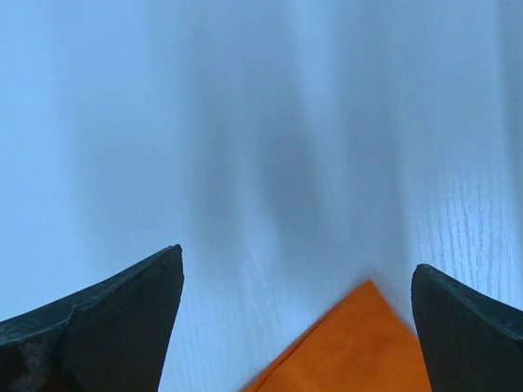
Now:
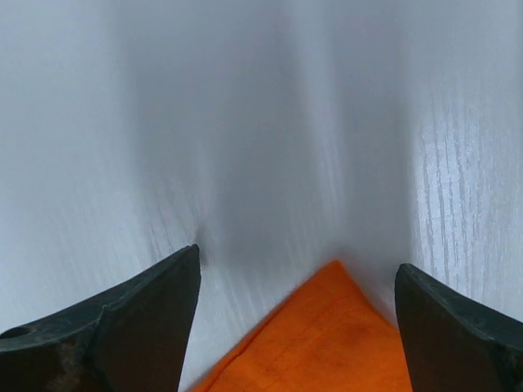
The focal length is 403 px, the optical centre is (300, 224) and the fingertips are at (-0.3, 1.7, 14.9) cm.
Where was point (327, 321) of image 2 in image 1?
[360, 331]
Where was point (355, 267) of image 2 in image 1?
[384, 286]
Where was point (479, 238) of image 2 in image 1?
[482, 267]
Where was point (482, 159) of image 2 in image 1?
[481, 205]
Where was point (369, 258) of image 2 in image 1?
[394, 279]
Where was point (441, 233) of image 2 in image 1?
[451, 262]
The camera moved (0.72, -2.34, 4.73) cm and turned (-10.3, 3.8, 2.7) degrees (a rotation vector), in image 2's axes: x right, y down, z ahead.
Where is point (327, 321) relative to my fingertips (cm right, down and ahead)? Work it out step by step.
Same point in image 1: (360, 331)
Lens distortion: small
Corrected for the turn = (360, 331) rotated by (10.3, -3.8, -2.7) degrees = (335, 254)
Parallax in y = 254 - 321 = -67 px
Pixels from centre = 254 - 224 = 30 px
Depth = (focal length * move down - pixels from centre * move ahead) / parallax = (403 * (-2.34) - 30 * 4.73) / (-67) = (-943.02 - 141.9) / (-67) = -1084.92 / (-67) = 16.2 cm
Right of the camera = (x - centre x) * depth / focal length = (327 - 300) * 16.2 / 403 = 1.1 cm
Down from the camera = (y - centre y) * depth / focal length = (321 - 224) * 16.2 / 403 = 3.9 cm
From the fingertips = (right, down, depth) - fingertips = (1.1, 3.9, 16.2) - (-0.3, 1.7, 14.9) = (1.4, 2.2, 1.3) cm
Between the fingers? no
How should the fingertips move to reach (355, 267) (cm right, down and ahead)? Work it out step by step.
Same point in image 1: (384, 286)
Lens distortion: small
Corrected for the turn = (384, 286) rotated by (10.3, -3.8, -2.7) degrees = (357, 209)
Parallax in y = 209 - 267 = -58 px
Pixels from centre = 209 - 224 = -15 px
Depth = (focal length * move down - pixels from centre * move ahead) / parallax = (403 * (-2.34) - (-15) * 4.73) / (-58) = (-943.02 - (-70.95)) / (-58) = -872.07 / (-58) = 15.0 cm
Right of the camera = (x - centre x) * depth / focal length = (355 - 300) * 15.0 / 403 = 2.0 cm
Down from the camera = (y - centre y) * depth / focal length = (267 - 224) * 15.0 / 403 = 1.6 cm
From the fingertips = (right, down, depth) - fingertips = (2.0, 1.6, 15.0) - (-0.3, 1.7, 14.9) = (2.3, -0.1, 0.1) cm
Between the fingers? maybe
